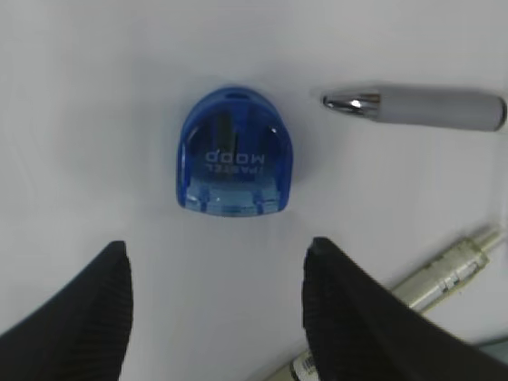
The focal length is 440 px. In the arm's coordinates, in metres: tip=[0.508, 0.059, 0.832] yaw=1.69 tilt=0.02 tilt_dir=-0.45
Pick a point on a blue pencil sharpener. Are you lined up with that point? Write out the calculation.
Blue pencil sharpener: at (236, 159)
Going straight down, the gripper lands at: (215, 210)
Gap right in the picture ≈ 0.006 m
Gap up in the picture ≈ 0.017 m
Picture right, in the arm's axes = (cos(yaw), sin(yaw)) = (cos(1.69), sin(1.69)) = (-0.119, 0.993)
Picture up, in the arm's axes = (-sin(yaw), cos(yaw)) = (-0.993, -0.119)
Move = gap right × picture right + gap up × picture up = 0.006 × (-0.119, 0.993) + 0.017 × (-0.993, -0.119) = (-0.018, 0.004) m
Target = tip + move = (0.508, 0.059) + (-0.018, 0.004) = (0.490, 0.063) m
Length of the move = √((-0.018)² + 0.004²) = 0.018 m
Lined up (within 0.02 m)? 0.018 < 0.02, so yes
